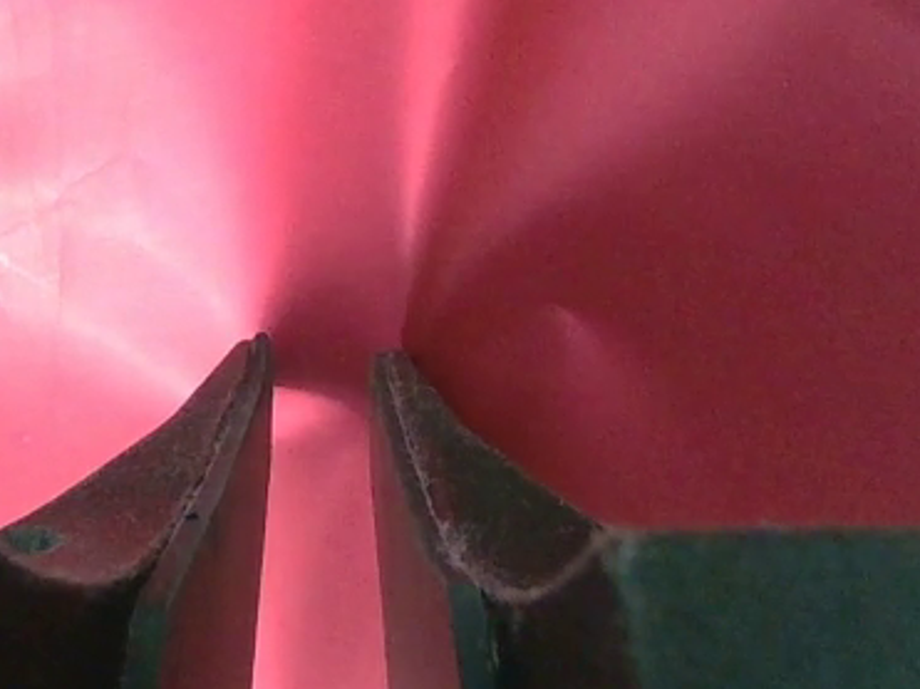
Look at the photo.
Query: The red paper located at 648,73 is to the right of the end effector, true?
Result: yes
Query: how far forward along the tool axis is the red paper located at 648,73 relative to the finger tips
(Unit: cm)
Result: 1.7
